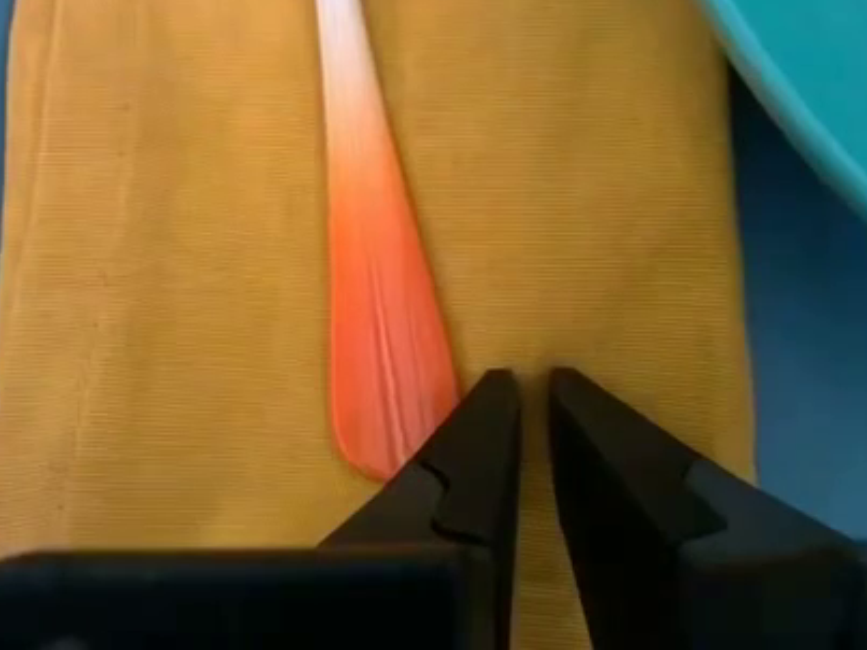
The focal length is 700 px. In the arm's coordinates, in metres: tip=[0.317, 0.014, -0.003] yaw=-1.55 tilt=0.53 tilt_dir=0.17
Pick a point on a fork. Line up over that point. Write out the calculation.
Fork: at (373, 285)
Where the gripper would land: (521, 390)
Offset right in the image ~ -0.021 m
Offset up in the image ~ 0.015 m
Image right, in the arm's axes = (cos(yaw), sin(yaw)) = (cos(-1.55), sin(-1.55)) = (0.021, -1.000)
Image up, in the arm's axes = (-sin(yaw), cos(yaw)) = (1.000, 0.021)
Move = offset right * image right + offset up * image up = -0.021 * (0.021, -1.000) + 0.015 * (1.000, 0.021) = (0.015, 0.021) m
Goal = tip + move = (0.317, 0.014) + (0.015, 0.021) = (0.332, 0.035) m
Distance to move = sqrt(0.015**2 + 0.021**2) = 0.026 m
Already lined up (within 0.02 m)? 0.026 >= 0.02, so no
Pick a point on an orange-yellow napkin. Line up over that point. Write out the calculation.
Orange-yellow napkin: at (173, 199)
Where the gripper would land: (521, 390)
Offset right in the image ~ -0.052 m
Offset up in the image ~ 0.029 m
Image right, in the arm's axes = (cos(yaw), sin(yaw)) = (cos(-1.55), sin(-1.55)) = (0.021, -1.000)
Image up, in the arm's axes = (-sin(yaw), cos(yaw)) = (1.000, 0.021)
Move = offset right * image right + offset up * image up = -0.052 * (0.021, -1.000) + 0.029 * (1.000, 0.021) = (0.028, 0.053) m
Goal = tip + move = (0.317, 0.014) + (0.028, 0.053) = (0.345, 0.067) m
Distance to move = sqrt(0.028**2 + 0.053**2) = 0.060 m
Already lined up (within 0.02 m)? 0.060 >= 0.02, so no
